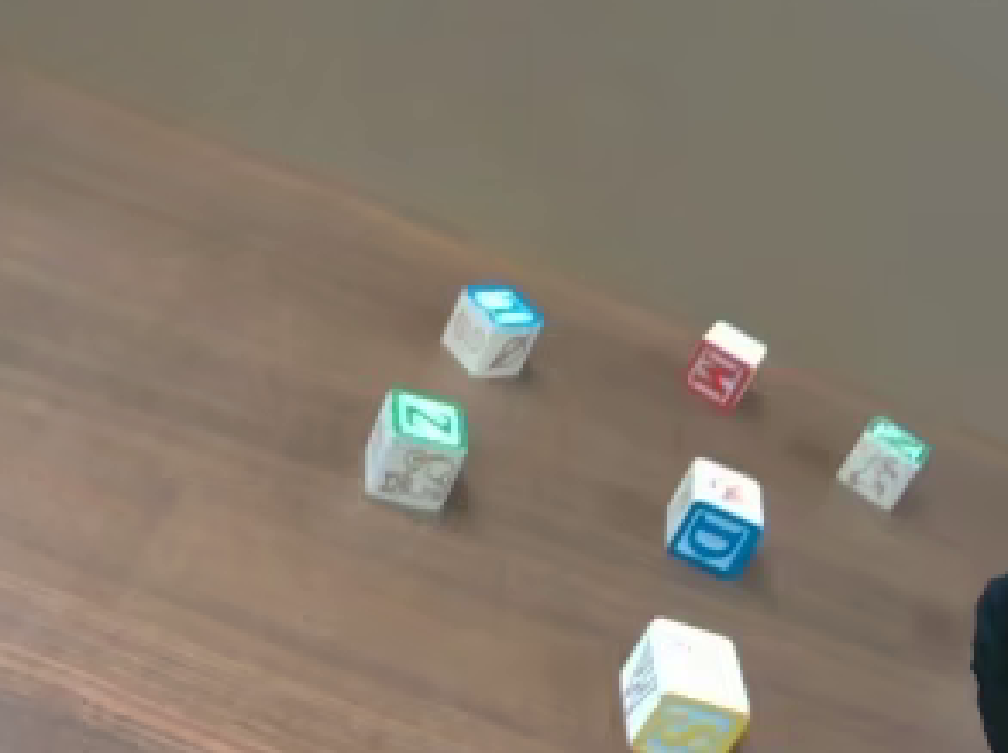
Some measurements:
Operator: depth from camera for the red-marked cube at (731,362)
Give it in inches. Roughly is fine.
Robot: Roughly 23 in
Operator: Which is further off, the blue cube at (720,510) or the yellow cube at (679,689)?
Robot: The blue cube
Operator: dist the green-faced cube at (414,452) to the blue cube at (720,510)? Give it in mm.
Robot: Roughly 127 mm
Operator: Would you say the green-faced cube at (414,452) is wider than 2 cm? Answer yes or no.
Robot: Yes
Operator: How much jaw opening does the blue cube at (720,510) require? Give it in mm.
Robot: Roughly 37 mm
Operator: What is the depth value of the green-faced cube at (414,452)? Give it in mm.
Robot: Roughly 408 mm
